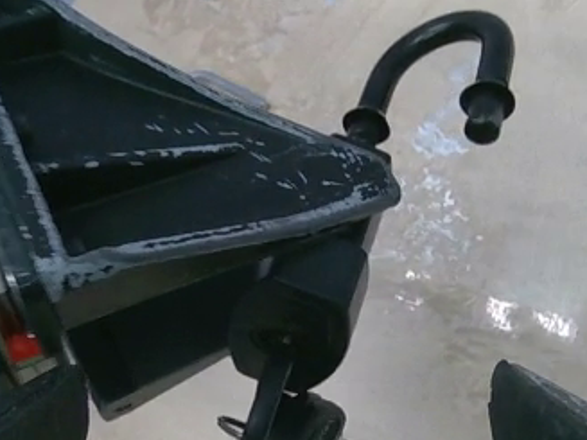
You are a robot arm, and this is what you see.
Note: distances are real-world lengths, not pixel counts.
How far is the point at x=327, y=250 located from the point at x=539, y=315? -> The distance is about 20.8 cm.
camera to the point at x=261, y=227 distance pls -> Maybe 14.8 cm.
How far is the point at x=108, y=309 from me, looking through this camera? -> It's about 13.4 cm away.
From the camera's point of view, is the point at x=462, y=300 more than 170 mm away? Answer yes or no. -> yes
